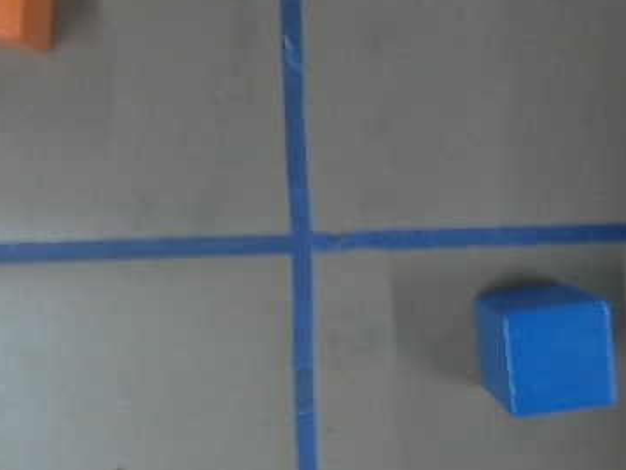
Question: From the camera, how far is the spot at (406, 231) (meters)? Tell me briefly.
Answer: About 0.404 m from the camera.

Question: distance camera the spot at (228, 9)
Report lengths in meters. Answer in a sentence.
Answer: It's about 0.388 m away.

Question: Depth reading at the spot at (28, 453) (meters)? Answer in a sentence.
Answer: The spot at (28, 453) sits about 0.400 m away.

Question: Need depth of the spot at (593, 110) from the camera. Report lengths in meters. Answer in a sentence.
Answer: That's 0.405 m.

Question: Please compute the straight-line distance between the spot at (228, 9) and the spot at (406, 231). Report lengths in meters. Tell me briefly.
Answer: 0.136 m

